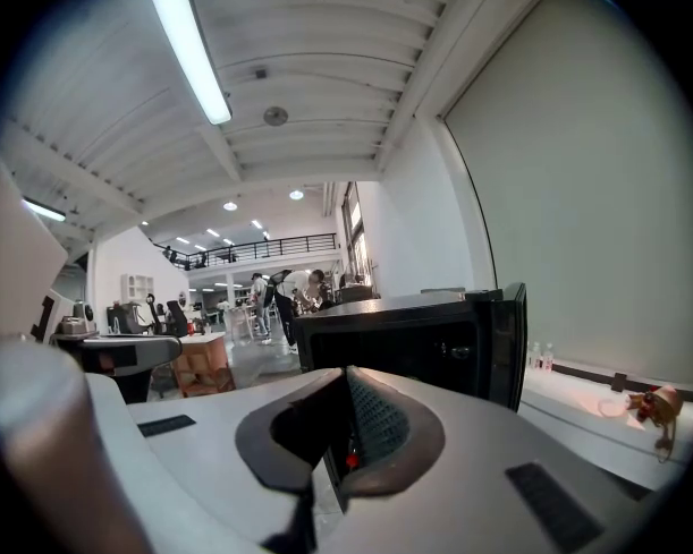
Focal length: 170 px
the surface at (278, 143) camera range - 6 feet.
